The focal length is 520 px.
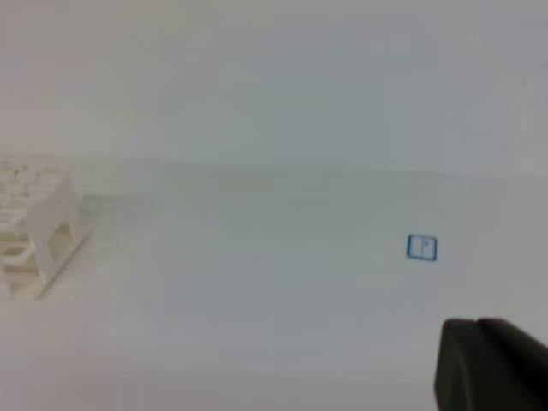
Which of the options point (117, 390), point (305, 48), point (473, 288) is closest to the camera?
point (117, 390)

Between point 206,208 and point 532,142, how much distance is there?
351 millimetres

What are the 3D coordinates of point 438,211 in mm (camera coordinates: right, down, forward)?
(167, -9, 502)

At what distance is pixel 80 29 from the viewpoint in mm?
522

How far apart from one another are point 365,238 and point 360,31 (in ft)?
0.67

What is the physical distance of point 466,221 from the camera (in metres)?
0.49

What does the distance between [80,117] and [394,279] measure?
1.231 feet

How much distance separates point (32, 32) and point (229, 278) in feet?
1.09

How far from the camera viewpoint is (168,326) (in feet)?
1.18

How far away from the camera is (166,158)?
0.58 metres

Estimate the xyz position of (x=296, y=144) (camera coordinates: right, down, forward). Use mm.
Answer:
(35, -84, 568)

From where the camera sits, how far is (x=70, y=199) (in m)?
0.42

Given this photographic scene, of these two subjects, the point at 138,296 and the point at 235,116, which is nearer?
the point at 138,296

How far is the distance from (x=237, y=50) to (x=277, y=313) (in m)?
0.28

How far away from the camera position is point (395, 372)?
33.0 cm

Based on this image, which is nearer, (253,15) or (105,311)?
(105,311)

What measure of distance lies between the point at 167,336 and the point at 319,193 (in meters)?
0.24

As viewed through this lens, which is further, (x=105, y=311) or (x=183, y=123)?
(x=183, y=123)

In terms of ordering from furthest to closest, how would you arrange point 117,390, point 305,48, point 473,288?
point 305,48, point 473,288, point 117,390

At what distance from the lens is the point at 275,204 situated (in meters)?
0.50

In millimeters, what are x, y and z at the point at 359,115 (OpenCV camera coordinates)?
(100, -111, 550)

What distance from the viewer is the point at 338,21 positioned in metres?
0.50

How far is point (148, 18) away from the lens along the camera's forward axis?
0.51 m
